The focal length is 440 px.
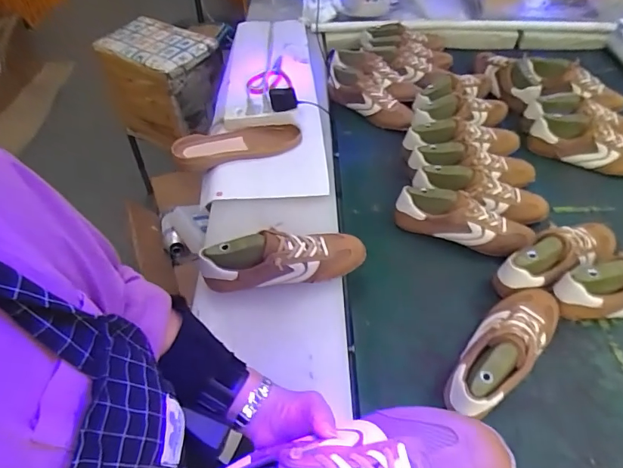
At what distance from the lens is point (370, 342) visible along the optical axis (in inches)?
28.37

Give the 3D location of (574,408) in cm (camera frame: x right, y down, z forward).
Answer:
(38.8, 25.8, 65.4)

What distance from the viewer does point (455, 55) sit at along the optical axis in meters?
1.321

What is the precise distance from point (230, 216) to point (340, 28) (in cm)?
78.8

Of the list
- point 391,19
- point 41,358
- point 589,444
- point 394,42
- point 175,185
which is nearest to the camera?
point 41,358

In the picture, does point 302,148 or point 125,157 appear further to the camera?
point 125,157

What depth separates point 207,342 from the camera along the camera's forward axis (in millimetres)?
457

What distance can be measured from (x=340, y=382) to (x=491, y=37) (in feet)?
3.890

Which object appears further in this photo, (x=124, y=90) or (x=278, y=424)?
(x=124, y=90)

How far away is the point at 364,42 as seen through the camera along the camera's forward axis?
1.318 meters

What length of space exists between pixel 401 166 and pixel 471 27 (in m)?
0.645

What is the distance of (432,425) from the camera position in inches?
14.07

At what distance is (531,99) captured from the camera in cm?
109.3

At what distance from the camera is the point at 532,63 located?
44.63 inches

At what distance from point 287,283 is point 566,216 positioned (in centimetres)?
60.1

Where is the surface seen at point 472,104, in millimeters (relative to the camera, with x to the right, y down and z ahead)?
(383, -309, 1054)

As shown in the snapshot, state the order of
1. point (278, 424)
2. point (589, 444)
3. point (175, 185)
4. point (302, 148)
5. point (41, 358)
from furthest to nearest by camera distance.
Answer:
1. point (175, 185)
2. point (302, 148)
3. point (589, 444)
4. point (278, 424)
5. point (41, 358)

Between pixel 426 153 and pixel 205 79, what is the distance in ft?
3.085

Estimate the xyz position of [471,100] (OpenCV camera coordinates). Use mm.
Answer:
(383, -320, 1061)

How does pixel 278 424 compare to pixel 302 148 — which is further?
pixel 302 148

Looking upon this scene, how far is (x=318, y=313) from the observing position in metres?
0.693

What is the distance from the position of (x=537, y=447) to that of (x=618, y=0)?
1.583 m

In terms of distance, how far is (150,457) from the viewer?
0.277 metres
